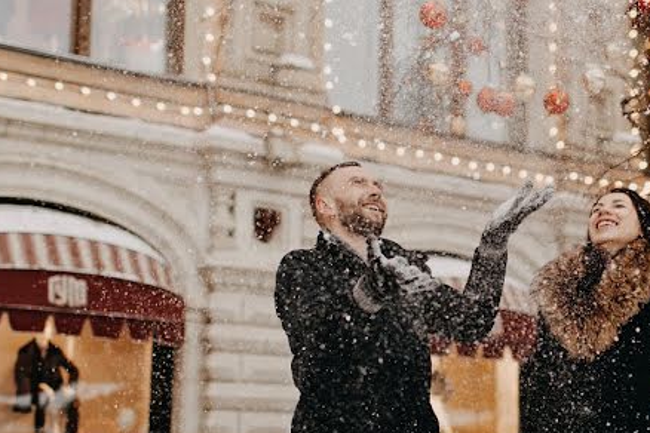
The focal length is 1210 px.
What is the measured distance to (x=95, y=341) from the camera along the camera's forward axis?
13705 mm

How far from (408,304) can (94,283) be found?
937 cm

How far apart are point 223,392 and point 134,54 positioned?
4.05m

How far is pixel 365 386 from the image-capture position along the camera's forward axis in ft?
11.3

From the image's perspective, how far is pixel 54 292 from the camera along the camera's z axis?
12.1 m

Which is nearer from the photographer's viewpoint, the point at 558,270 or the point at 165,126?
the point at 558,270

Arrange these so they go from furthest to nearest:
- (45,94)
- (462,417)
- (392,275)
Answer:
1. (462,417)
2. (45,94)
3. (392,275)

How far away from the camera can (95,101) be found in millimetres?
13515

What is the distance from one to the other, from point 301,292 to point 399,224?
11.4m

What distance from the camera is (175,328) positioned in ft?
42.6

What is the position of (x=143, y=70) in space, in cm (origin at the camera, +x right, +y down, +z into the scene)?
(-203, -164, 1388)

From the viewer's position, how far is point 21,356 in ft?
43.7

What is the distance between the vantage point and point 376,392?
3431mm

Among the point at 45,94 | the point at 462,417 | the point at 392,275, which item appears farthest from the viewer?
the point at 462,417

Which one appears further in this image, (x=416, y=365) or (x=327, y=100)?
(x=327, y=100)

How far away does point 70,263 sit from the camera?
40.5 feet

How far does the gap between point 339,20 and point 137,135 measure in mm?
3093

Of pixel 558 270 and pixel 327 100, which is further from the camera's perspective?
pixel 327 100

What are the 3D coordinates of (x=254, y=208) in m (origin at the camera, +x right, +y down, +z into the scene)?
(-0.80, -0.09, 14.01)

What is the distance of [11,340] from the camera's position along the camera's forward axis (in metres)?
13.3

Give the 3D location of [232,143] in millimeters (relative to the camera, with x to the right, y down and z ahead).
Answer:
(-1031, -821, 13750)

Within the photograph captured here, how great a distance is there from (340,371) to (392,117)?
11622mm

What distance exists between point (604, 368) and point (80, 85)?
10563mm
